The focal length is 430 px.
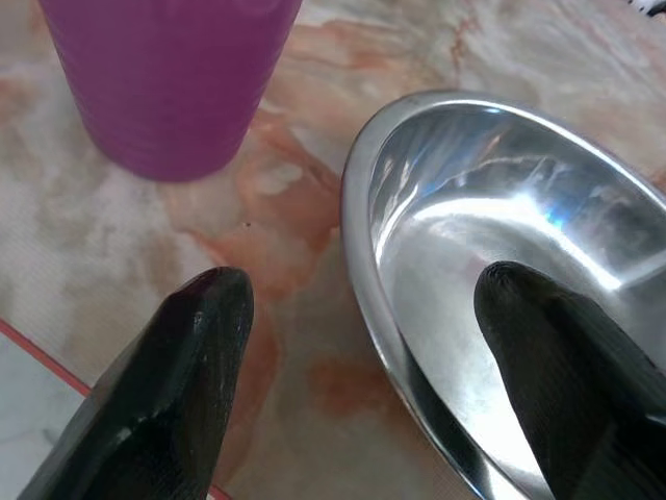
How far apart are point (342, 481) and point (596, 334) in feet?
0.277

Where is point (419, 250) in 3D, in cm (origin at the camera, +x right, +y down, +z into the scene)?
(3.4, 0.0, 17.3)

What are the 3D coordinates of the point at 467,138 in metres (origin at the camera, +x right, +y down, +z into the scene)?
(0.052, -0.044, 0.167)

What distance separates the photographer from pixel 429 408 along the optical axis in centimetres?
8.7

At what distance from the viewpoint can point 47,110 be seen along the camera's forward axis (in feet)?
0.504

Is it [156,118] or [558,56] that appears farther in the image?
[558,56]

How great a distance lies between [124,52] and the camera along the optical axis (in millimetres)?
101

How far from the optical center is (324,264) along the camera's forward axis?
159 millimetres

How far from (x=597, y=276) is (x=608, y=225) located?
2.3 centimetres

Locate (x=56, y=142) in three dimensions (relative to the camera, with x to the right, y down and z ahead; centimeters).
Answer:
(-9.7, -3.8, 14.8)

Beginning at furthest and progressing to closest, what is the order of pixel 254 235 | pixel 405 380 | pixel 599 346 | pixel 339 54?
pixel 339 54 > pixel 254 235 > pixel 405 380 > pixel 599 346

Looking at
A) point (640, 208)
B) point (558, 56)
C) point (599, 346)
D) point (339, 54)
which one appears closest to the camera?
point (599, 346)

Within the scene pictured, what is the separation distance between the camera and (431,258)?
0.173 m

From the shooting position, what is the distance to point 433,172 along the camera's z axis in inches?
6.68

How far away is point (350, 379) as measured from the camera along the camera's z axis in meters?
0.137

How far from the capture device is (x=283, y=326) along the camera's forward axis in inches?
5.52

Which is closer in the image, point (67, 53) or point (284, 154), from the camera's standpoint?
point (67, 53)

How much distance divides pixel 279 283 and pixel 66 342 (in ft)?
0.212

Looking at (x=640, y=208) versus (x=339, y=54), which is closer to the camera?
(x=640, y=208)

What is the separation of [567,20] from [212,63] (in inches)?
19.71

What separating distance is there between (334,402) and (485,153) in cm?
11.6

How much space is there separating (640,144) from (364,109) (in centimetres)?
25.8

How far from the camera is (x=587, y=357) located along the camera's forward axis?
0.065 m
